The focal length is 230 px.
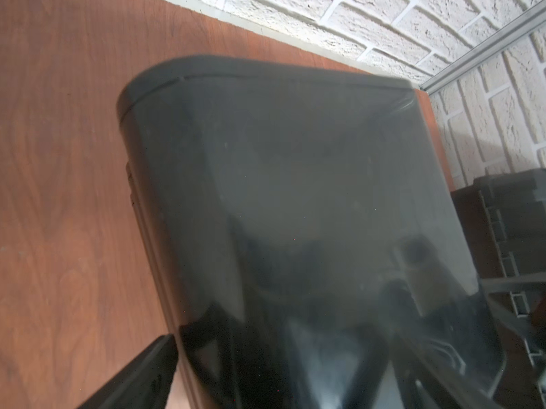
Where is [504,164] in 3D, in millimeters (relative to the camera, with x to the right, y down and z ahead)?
(556, -91, 518)

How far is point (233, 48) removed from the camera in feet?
1.121

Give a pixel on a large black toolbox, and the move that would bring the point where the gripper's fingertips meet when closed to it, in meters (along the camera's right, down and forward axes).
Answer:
(517, 218), offset (0.424, -0.029, 0.284)

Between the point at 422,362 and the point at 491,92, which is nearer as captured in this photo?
the point at 422,362

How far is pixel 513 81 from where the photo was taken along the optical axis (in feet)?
1.631

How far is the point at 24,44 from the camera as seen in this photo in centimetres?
22.3

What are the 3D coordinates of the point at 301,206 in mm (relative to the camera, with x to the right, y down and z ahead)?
(13, 1, 101)

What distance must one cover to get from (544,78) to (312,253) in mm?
708

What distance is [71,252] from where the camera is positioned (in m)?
0.201

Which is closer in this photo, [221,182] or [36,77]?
[221,182]

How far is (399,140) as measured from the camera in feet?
0.493

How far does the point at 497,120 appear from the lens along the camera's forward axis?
1.718 ft

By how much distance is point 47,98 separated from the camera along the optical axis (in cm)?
22.1

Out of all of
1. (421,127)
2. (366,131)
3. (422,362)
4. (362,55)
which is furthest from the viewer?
(362,55)

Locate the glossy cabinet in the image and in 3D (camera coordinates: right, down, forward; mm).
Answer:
[300,195], at (13, -4, 103)

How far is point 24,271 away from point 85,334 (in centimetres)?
6.4

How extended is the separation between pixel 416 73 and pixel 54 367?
808mm

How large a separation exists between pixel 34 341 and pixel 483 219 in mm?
634

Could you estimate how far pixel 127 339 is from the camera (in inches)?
8.05
